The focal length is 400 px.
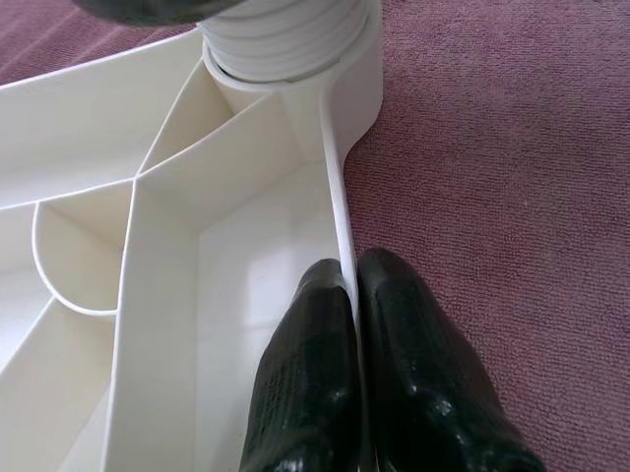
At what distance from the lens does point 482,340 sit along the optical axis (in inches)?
4.03

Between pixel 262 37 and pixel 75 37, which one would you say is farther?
pixel 75 37

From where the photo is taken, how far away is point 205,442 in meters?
0.113

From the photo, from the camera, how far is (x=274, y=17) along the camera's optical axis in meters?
0.094

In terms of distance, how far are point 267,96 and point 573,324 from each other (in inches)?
4.01

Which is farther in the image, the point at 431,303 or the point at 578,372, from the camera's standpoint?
the point at 578,372

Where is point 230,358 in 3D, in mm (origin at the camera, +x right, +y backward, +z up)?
(-27, -124, -39)

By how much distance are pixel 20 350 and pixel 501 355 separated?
0.136m

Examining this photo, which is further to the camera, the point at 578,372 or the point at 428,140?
the point at 428,140

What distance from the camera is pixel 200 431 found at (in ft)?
0.378

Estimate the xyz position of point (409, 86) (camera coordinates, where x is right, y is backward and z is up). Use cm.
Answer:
(3.3, -14.6, 5.4)

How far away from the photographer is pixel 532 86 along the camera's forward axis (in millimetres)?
134

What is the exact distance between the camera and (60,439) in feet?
0.392

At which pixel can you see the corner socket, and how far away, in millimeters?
(295, 58), 105 millimeters

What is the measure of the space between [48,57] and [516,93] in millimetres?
242

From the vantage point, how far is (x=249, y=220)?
0.146 metres

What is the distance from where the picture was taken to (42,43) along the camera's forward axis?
0.231 meters

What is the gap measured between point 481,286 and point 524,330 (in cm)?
1.5
